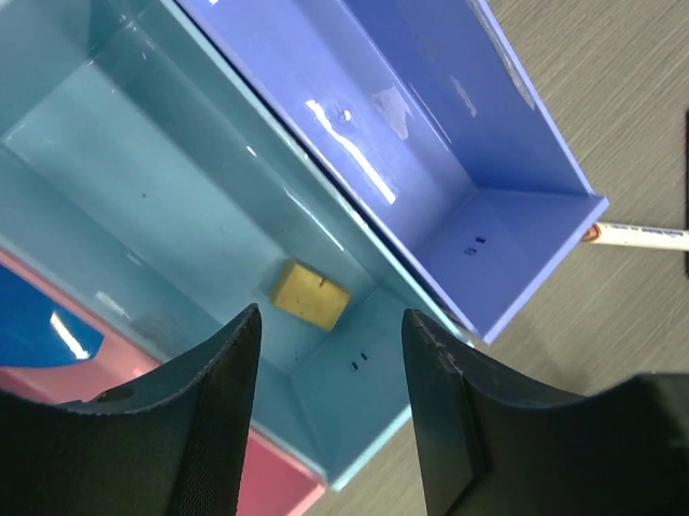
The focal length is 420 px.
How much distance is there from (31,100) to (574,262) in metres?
0.288

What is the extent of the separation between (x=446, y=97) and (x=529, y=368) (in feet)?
0.613

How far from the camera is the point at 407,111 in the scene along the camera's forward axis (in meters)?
0.203

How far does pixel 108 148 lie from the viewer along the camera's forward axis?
165mm

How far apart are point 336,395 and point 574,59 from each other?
21.8 centimetres

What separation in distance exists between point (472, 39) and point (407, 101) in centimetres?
6.0

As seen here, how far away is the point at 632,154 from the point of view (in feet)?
0.853

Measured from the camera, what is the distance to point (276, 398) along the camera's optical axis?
7.01 inches

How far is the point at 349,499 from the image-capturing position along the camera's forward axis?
0.255m

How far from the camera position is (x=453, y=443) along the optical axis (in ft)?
0.281

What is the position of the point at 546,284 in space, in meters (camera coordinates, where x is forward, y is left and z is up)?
(0.264, -0.126, -0.015)

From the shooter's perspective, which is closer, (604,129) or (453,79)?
(453,79)

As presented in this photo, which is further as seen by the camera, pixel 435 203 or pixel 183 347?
pixel 435 203

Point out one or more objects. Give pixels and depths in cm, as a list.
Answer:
- white pen (636, 234): 25.9 cm
- pink bin (269, 484): 16.4 cm
- light-blue bin (162, 183): 17.6 cm
- blue eraser (43, 323): 15.2 cm
- purple bin (431, 129): 20.9 cm

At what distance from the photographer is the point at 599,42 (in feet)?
0.761

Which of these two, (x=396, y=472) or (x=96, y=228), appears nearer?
(x=96, y=228)

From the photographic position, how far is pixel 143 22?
0.157 metres

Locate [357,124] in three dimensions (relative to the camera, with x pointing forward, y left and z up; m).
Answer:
(0.197, -0.006, 0.064)
